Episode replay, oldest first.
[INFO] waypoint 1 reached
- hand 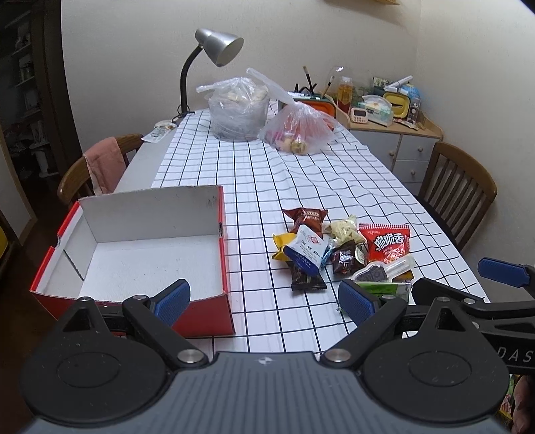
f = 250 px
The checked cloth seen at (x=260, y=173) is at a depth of 65.1 centimetres.
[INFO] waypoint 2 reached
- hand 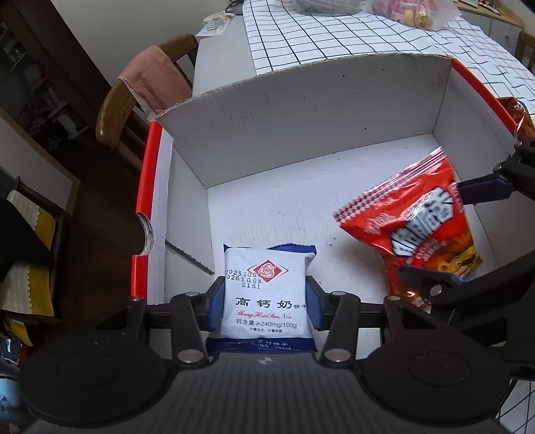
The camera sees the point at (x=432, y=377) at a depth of 4.2 centimetres.
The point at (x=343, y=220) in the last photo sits 17.1 centimetres from the camera.
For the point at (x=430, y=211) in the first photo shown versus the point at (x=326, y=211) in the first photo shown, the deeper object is the point at (x=430, y=211) in the first photo shown.
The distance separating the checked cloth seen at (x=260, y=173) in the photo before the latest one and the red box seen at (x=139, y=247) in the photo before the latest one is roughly 35.8 centimetres.
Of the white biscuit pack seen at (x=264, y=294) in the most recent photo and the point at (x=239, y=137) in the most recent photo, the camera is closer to the white biscuit pack seen at (x=264, y=294) in the most recent photo.
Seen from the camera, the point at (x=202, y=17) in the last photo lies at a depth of 67.1 centimetres.
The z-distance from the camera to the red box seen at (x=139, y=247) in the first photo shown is 42.7 centimetres.
